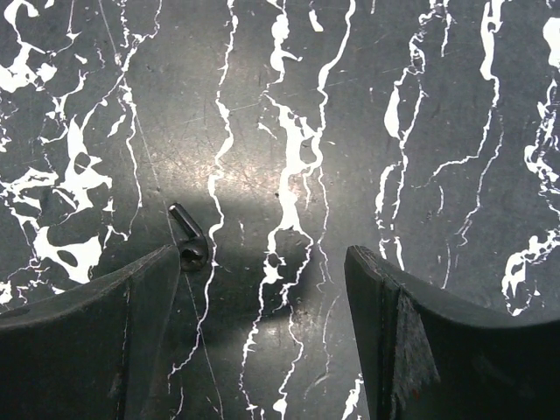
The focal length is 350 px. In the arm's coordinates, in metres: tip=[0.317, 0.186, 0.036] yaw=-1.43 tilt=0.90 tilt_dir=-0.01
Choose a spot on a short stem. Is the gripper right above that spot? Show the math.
Short stem: at (190, 241)
Going straight down, the gripper lands at: (254, 247)
Offset right in the picture ≈ -0.031 m
Offset up in the picture ≈ 0.003 m
Picture right, in the arm's axes = (cos(yaw), sin(yaw)) = (cos(-1.43), sin(-1.43)) = (0.140, -0.990)
Picture up, in the arm's axes = (-sin(yaw), cos(yaw)) = (0.990, 0.140)
Move = offset right × picture right + offset up × picture up = -0.031 × (0.140, -0.990) + 0.003 × (0.990, 0.140) = (-0.001, 0.031) m
New position = tip + move = (0.317, 0.186) + (-0.001, 0.031) = (0.316, 0.217) m
Length of the move = √((-0.001)² + 0.031²) = 0.031 m
Lined up (within 0.02 m)? 0.031 ≥ 0.02, so no
